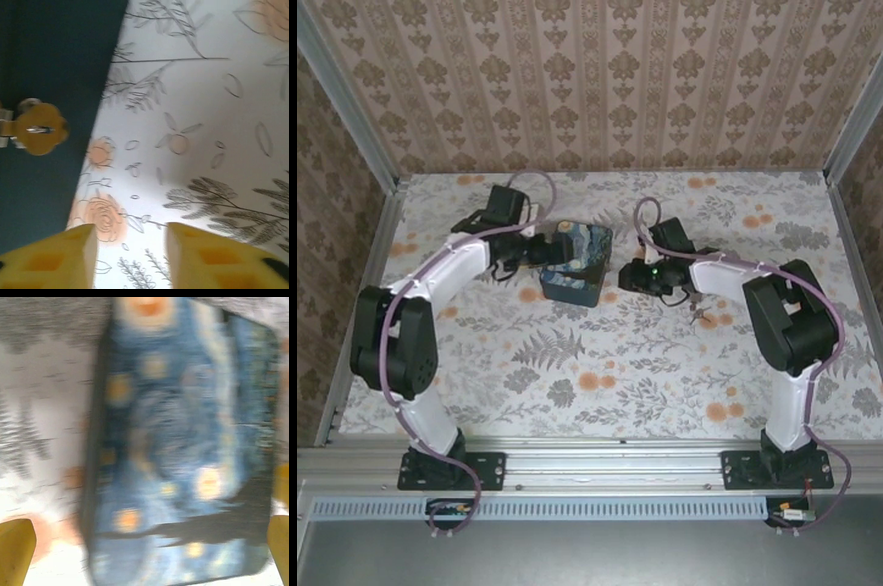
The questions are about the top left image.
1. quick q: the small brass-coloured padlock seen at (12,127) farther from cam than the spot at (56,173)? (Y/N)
N
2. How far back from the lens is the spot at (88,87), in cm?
It's about 11.9 cm away.
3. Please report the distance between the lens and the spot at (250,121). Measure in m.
Looks like 0.096 m.
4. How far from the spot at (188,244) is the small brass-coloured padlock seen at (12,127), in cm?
Close to 7.4 cm.
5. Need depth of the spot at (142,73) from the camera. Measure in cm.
The depth is 11.8 cm.
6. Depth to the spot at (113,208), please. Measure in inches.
Estimated at 5.2 in.
